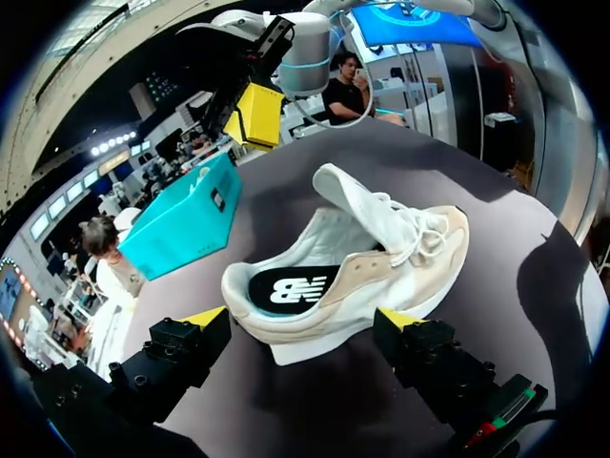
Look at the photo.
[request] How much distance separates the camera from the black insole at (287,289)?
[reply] 180 mm
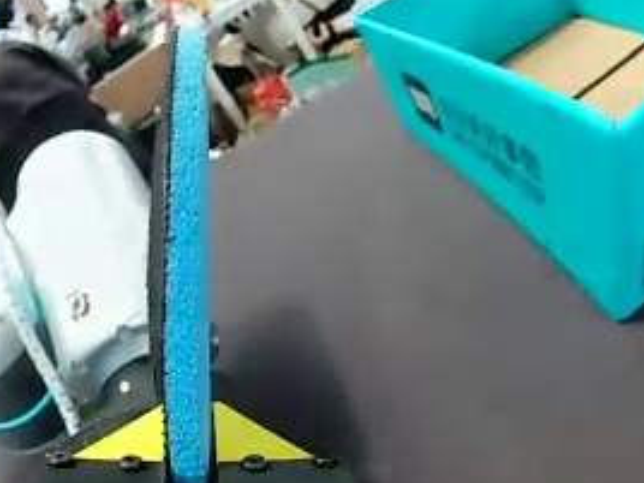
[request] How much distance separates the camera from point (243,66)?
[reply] 2618 mm
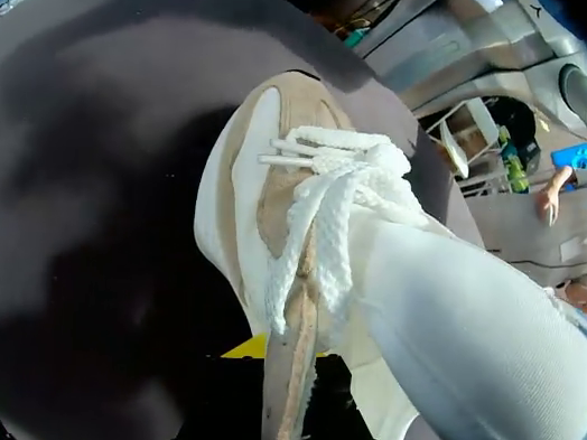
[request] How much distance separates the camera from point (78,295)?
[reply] 108 mm
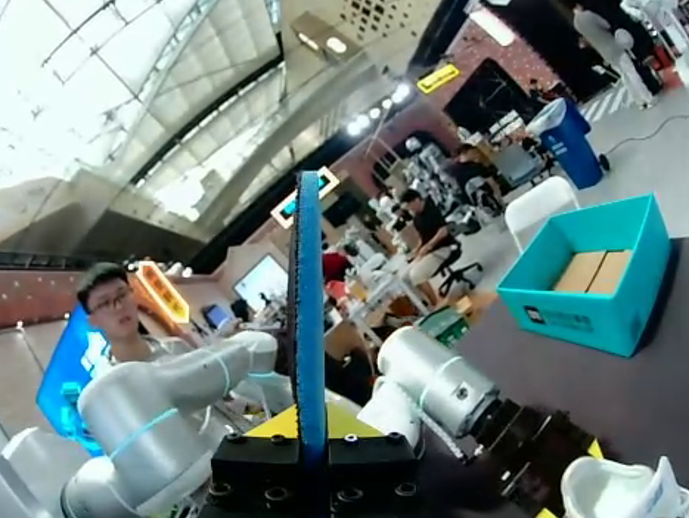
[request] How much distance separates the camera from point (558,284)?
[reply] 696 mm
